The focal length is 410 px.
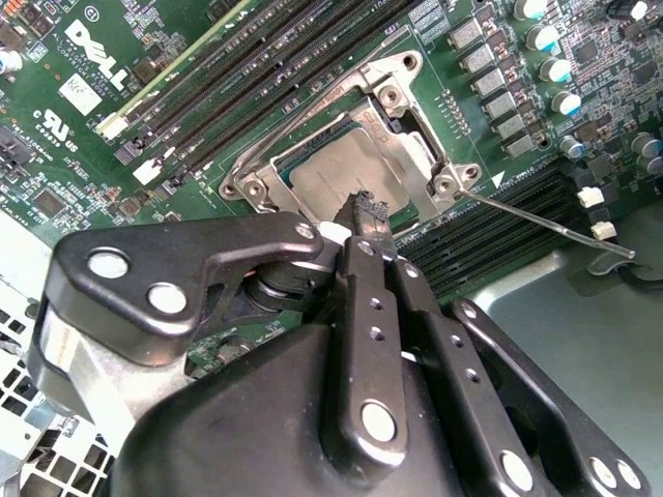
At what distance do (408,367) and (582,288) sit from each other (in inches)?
5.46

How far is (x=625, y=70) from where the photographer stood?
0.16 metres

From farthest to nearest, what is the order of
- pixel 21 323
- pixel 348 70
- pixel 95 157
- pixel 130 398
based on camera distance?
pixel 21 323, pixel 95 157, pixel 348 70, pixel 130 398

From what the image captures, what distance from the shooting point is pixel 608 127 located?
171mm

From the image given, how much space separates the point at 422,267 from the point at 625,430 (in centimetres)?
10.2

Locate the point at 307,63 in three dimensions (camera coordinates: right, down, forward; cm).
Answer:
(-0.9, -7.0, 15.6)

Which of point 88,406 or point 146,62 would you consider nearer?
point 88,406

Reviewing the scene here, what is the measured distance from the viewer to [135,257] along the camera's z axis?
74mm

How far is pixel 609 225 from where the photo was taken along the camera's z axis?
17.4cm

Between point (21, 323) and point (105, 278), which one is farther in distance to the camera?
point (21, 323)

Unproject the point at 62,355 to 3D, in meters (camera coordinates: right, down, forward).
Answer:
(-0.047, 0.019, 0.072)

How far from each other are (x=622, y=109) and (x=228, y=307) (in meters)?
0.17

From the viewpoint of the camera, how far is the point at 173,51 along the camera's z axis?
0.15 meters

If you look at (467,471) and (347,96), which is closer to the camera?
(467,471)

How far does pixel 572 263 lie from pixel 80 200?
23.7 cm

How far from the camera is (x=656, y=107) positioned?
0.17 meters

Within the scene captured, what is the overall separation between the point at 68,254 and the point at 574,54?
18.0cm

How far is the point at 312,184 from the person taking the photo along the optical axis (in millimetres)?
176

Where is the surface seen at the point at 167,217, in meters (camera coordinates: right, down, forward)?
(-0.077, -0.013, 0.194)

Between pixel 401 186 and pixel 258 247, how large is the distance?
96 millimetres

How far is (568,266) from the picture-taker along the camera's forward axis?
0.20m

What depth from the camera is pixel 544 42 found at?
146 mm

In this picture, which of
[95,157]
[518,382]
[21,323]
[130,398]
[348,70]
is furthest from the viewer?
[21,323]
